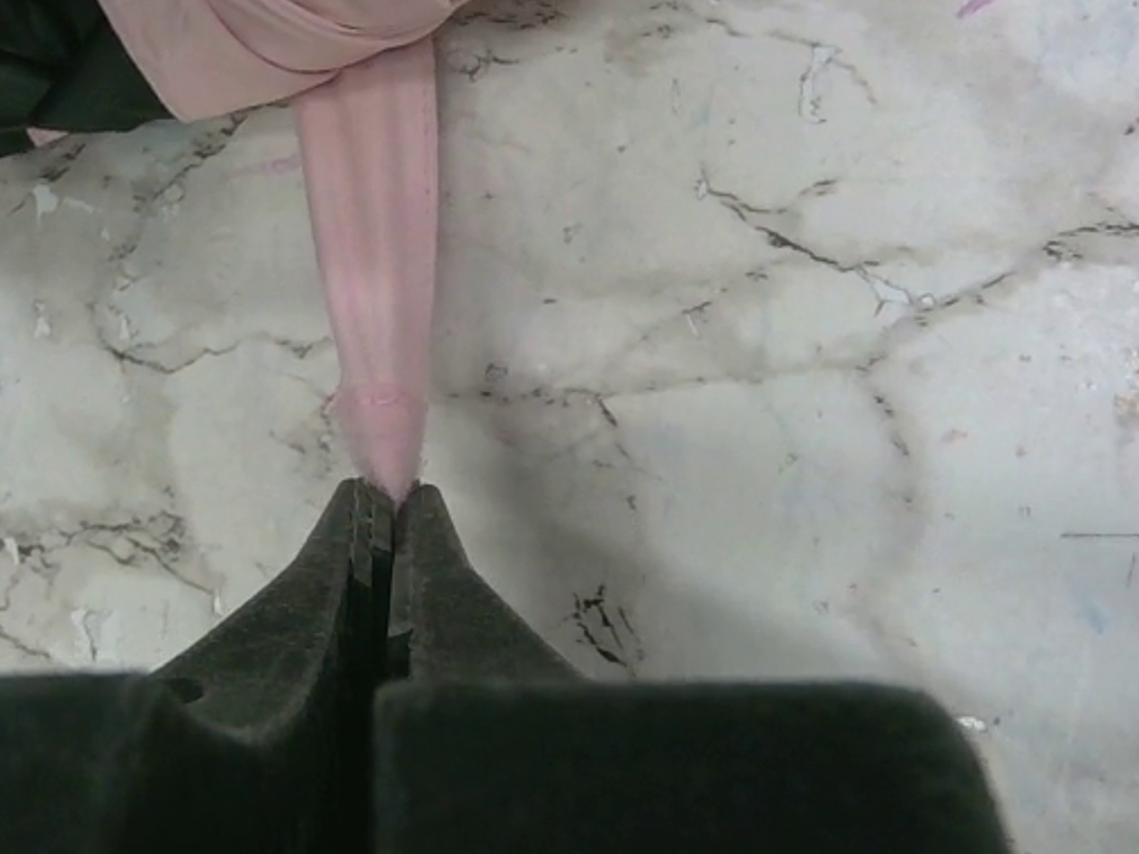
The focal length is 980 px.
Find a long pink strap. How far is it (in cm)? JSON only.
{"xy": [366, 116], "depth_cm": 17.0}
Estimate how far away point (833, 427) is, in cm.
14.9
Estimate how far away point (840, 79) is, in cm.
14.9
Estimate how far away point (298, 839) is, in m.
0.054
